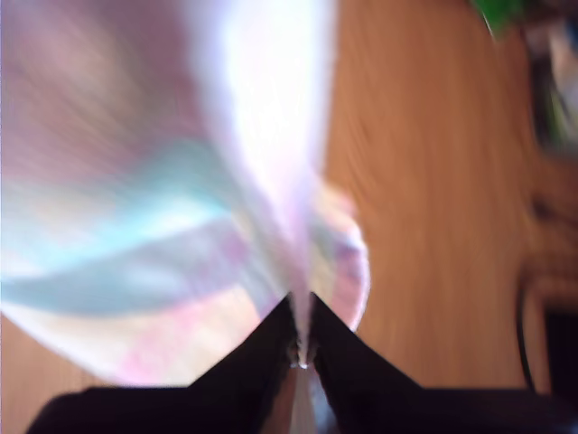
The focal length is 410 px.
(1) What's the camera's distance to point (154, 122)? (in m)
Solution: About 0.296 m
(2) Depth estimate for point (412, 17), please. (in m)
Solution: About 0.413 m
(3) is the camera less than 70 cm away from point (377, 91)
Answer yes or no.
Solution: Yes
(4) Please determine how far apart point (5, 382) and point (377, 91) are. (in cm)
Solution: About 34.7 cm
